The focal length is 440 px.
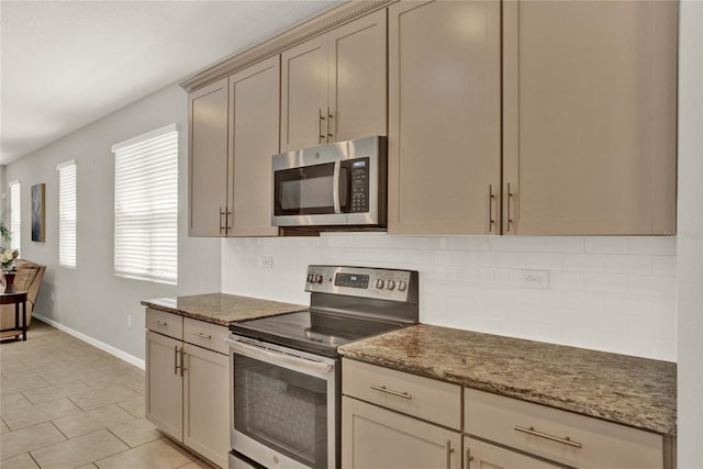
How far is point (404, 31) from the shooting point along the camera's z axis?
192 cm

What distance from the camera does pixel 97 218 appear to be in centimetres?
520

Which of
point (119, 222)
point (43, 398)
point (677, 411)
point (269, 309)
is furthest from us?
point (119, 222)

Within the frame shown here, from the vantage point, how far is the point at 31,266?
21.2ft

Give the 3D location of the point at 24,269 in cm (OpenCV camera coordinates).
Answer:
(-474, 51, 641)

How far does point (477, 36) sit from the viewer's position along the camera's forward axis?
1689mm

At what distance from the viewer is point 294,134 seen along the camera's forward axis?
2.41 metres

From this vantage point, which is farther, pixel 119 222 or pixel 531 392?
pixel 119 222

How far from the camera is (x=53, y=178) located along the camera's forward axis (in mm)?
6449

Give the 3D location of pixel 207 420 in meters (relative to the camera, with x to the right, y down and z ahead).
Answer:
(-0.81, 1.04, 2.47)

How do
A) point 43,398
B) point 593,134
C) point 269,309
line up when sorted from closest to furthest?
point 593,134
point 269,309
point 43,398

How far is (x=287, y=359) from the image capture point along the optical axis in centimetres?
197

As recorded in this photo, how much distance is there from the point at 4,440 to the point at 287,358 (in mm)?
2333

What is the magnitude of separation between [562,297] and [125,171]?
4360 mm

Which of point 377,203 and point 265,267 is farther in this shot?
point 265,267

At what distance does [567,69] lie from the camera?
4.87ft

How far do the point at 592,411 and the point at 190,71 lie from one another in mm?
3661

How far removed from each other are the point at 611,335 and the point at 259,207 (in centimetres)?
187

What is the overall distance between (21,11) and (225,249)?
190cm

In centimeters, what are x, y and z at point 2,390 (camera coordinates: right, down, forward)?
(-304, 136, 385)

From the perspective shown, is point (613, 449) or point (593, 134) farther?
point (593, 134)

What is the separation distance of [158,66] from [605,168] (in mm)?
3321

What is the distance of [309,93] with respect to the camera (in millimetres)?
2340
